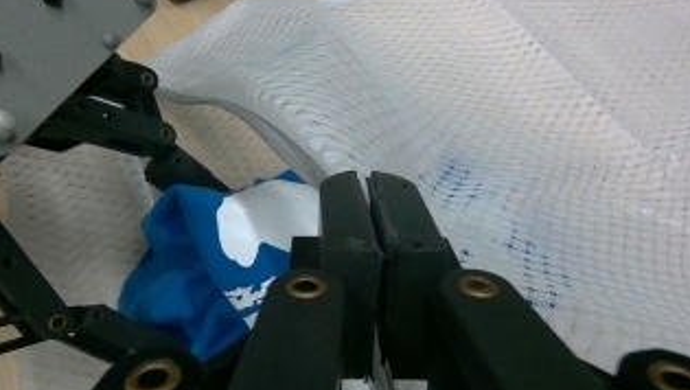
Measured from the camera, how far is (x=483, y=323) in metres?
0.064

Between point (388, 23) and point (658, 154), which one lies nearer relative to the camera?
point (658, 154)

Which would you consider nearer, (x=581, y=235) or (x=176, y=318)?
(x=176, y=318)

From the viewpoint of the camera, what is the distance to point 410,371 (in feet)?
0.275

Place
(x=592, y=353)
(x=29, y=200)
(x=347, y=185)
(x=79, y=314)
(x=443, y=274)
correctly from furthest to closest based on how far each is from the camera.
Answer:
(x=29, y=200)
(x=592, y=353)
(x=79, y=314)
(x=347, y=185)
(x=443, y=274)

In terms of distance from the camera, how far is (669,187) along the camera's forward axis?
24.2cm

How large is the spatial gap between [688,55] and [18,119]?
1.086 feet

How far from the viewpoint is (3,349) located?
0.133 meters

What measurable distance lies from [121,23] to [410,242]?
0.098 metres

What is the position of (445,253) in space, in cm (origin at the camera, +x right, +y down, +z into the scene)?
(1.6, 0.9, 8.0)

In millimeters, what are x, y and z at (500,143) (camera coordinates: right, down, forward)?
(81, -27, 253)

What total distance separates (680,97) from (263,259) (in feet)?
0.824

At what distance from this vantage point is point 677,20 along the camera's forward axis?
0.961 feet

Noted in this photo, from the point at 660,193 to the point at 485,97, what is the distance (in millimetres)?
97

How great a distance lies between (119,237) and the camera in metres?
0.225

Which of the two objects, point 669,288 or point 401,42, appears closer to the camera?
point 669,288

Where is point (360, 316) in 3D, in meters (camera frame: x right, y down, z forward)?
(0.002, 0.021, 0.081)

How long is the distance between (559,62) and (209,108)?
0.201 m

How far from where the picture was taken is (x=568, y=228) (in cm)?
23.3

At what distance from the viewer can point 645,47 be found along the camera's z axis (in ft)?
0.931

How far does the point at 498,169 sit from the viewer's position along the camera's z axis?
24.6 centimetres

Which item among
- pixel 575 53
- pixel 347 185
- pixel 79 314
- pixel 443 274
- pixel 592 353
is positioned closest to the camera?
pixel 443 274

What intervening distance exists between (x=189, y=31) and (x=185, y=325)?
0.189m
